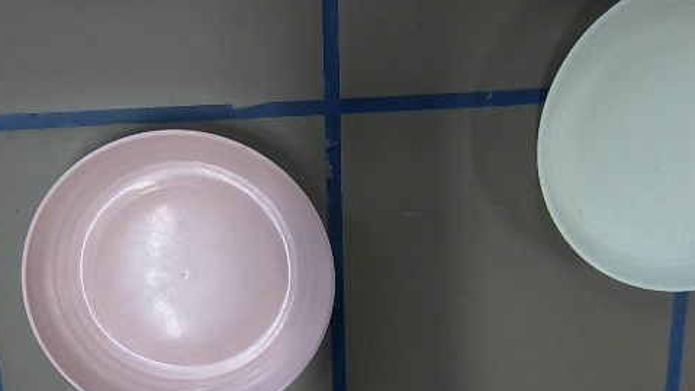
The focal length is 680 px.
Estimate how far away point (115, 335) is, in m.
0.48
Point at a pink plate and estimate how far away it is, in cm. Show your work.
Pixel: (177, 268)
Endpoints: (22, 278), (332, 278)
Size in the image = 332 - 22 = 310 px
Actual size ≈ 20.9 cm
Distance from the camera = focal length * actual size / size in the image = 680 * 20.9 / 310 = 45.8 cm
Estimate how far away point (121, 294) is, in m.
0.47
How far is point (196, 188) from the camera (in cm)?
45.2
